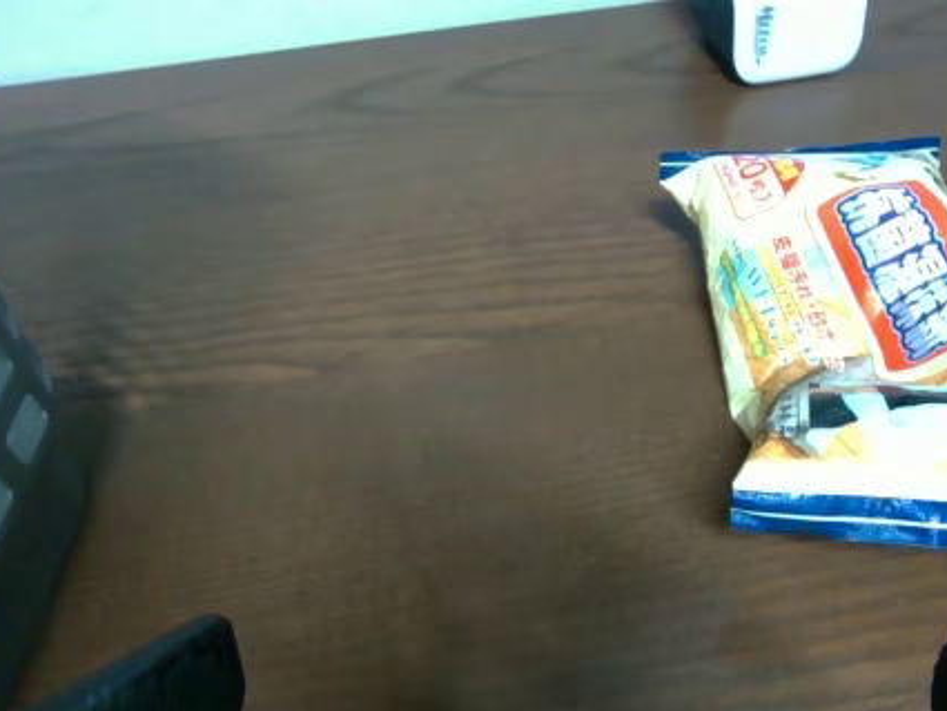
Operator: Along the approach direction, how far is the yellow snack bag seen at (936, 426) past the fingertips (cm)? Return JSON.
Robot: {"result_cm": 11.4}
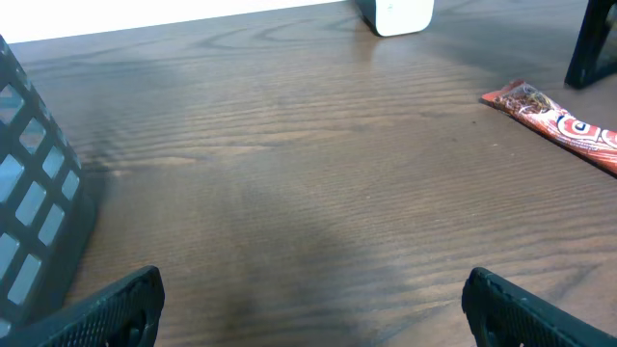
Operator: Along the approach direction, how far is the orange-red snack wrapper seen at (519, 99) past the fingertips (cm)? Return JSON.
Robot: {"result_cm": 26.7}
